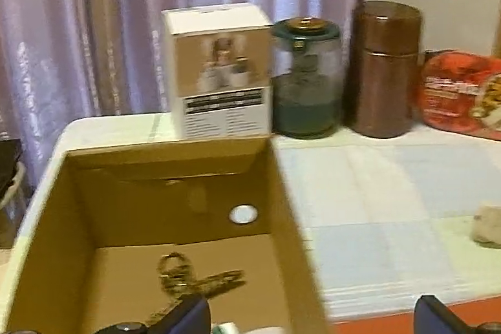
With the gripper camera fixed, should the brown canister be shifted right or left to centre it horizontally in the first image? left
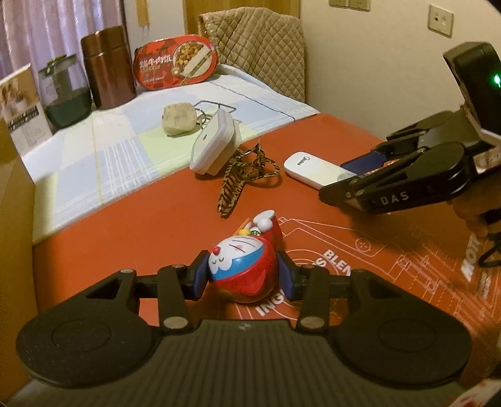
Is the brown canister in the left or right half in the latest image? left
